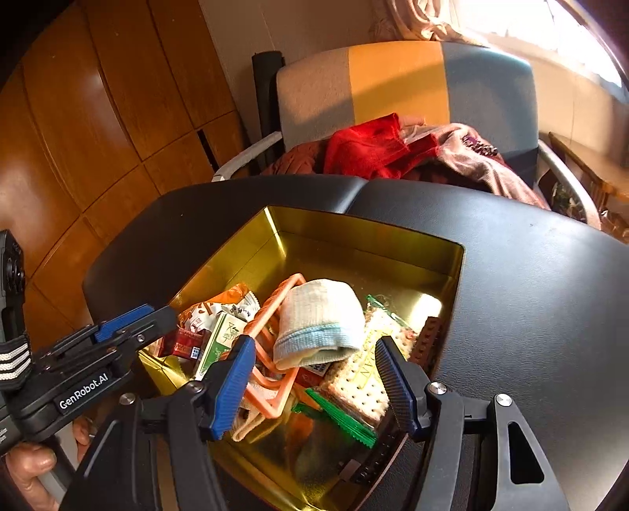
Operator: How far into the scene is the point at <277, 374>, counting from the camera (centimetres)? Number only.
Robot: 16.2
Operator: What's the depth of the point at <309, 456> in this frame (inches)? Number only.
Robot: 6.3
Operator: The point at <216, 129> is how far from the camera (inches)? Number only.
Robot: 45.9
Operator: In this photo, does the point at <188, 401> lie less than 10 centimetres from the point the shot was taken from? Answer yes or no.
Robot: Yes
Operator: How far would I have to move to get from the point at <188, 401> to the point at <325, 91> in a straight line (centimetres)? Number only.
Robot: 108.4
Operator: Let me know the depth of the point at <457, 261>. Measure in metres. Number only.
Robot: 0.219
